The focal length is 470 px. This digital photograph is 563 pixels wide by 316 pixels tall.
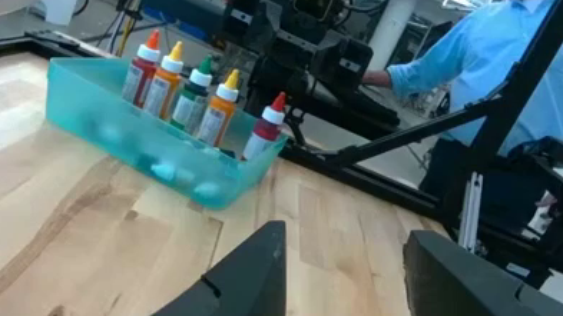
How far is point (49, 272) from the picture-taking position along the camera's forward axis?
29.1cm

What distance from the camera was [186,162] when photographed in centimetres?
42.3

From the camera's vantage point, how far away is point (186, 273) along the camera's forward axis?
1.111 feet

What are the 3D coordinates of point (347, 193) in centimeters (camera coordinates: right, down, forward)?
(8.3, 4.5, 57.5)

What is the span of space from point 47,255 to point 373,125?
558 mm

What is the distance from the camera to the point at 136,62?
504 mm

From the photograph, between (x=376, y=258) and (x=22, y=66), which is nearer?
(x=376, y=258)

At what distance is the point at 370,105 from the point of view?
740mm

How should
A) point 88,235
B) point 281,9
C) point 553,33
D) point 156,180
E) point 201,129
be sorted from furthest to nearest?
1. point 553,33
2. point 281,9
3. point 201,129
4. point 156,180
5. point 88,235

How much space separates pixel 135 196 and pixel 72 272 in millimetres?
106

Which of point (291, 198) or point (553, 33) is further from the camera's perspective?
point (553, 33)

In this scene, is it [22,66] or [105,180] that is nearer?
[105,180]

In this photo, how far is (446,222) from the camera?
0.67m

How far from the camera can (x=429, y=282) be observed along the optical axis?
0.288 ft

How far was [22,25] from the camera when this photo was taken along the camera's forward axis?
63.0cm

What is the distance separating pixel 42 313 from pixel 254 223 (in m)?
0.20

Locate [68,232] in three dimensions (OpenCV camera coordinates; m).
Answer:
(-0.147, 0.052, 0.328)

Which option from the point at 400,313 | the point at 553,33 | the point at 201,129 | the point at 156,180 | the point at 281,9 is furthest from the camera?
the point at 553,33

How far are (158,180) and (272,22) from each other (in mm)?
245

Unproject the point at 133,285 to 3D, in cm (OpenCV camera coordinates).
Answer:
(-9.6, 8.4, 30.8)

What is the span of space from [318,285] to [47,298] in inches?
7.98

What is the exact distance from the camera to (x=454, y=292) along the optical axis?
7.7 cm

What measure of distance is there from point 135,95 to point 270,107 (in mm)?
147
